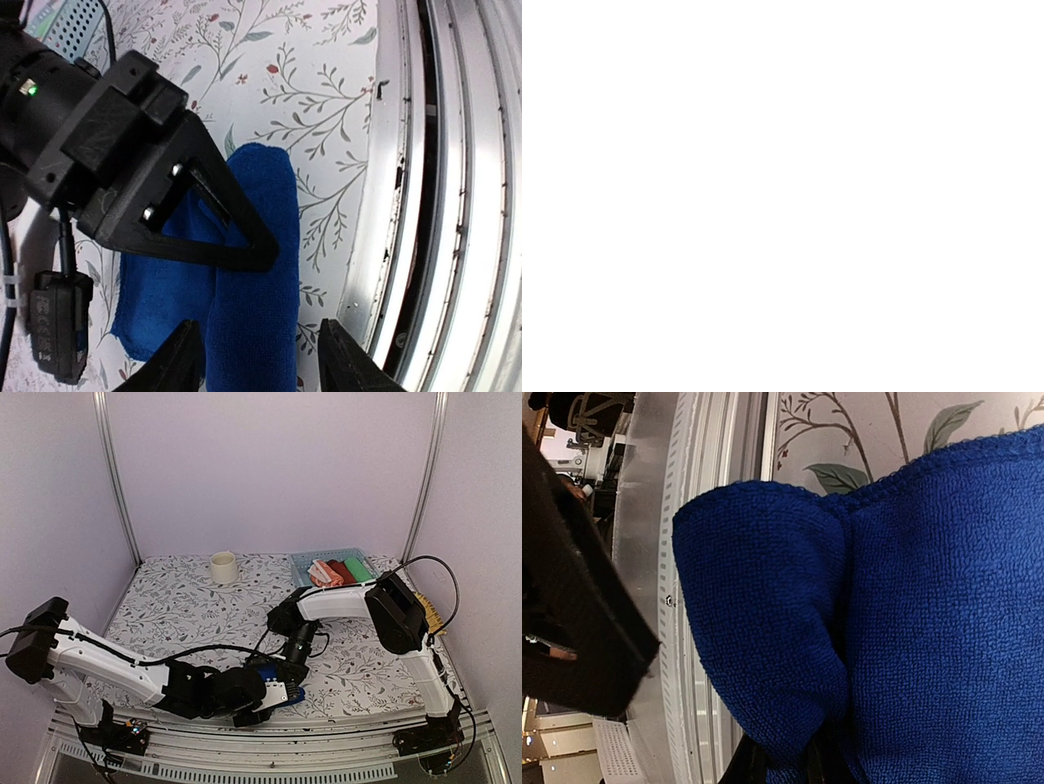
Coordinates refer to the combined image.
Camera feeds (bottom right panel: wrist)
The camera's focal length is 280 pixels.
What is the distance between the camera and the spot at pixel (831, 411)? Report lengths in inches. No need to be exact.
4 inches.

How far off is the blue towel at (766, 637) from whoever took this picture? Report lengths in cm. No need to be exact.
7 centimetres.

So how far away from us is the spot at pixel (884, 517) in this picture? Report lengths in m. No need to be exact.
0.08 metres.

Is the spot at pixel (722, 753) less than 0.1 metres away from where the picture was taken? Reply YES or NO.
NO.

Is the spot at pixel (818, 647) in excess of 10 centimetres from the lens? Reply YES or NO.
NO.

